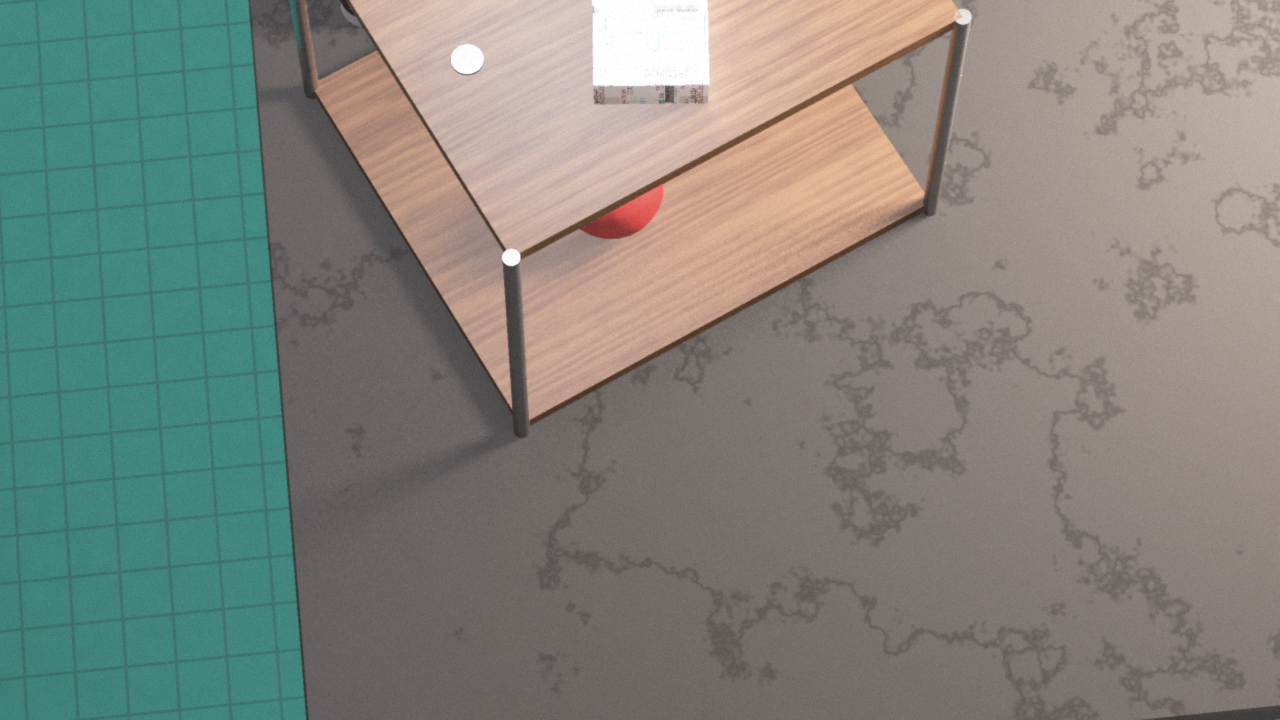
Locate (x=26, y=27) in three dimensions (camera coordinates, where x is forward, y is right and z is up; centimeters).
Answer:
(402.2, -61.1, 33.1)

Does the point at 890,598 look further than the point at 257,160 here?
No

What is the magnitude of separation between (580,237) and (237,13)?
3.811 ft

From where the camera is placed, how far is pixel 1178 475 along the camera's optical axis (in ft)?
9.514

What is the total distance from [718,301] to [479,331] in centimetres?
17.5

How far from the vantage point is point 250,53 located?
401.3cm

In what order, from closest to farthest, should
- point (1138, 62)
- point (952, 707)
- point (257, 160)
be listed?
point (952, 707)
point (1138, 62)
point (257, 160)

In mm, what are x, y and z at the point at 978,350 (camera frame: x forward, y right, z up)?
(2936, 246, 7)

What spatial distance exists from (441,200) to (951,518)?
44.2cm

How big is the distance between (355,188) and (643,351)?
25.2 centimetres

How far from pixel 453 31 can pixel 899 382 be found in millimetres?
459

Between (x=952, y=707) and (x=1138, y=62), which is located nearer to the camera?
(x=952, y=707)

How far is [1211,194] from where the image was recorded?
2.984 meters

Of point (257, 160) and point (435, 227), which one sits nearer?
point (435, 227)

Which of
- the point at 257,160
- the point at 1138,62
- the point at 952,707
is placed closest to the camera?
the point at 952,707

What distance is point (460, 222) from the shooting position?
295.9 cm

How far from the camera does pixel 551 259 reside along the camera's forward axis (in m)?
2.948

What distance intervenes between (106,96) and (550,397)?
47.88 inches

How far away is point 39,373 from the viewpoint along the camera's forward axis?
388.2cm

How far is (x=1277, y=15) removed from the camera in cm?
304.1

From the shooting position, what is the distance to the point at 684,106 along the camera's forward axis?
2665 mm

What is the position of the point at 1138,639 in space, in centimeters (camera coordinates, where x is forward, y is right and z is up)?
(285.3, 35.2, -19.8)

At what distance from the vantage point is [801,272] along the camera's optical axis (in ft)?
9.665
